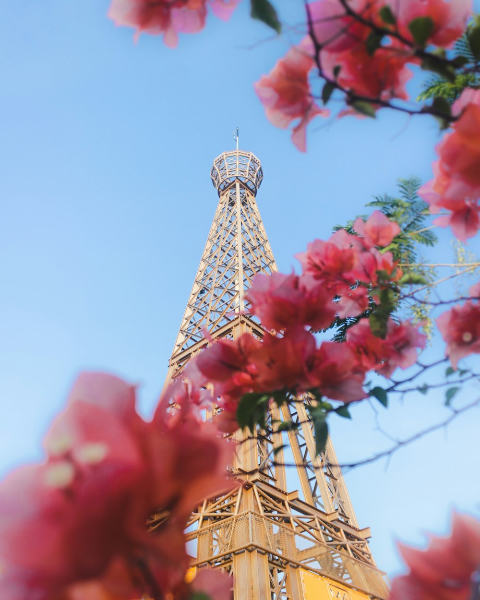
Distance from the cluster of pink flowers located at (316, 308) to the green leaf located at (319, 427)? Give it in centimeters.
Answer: 11.2
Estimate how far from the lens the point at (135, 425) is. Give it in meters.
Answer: 0.326
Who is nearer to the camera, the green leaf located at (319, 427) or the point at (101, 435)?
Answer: point at (101, 435)
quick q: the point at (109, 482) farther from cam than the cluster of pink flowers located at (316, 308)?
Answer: no
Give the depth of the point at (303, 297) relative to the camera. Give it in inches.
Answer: 21.1
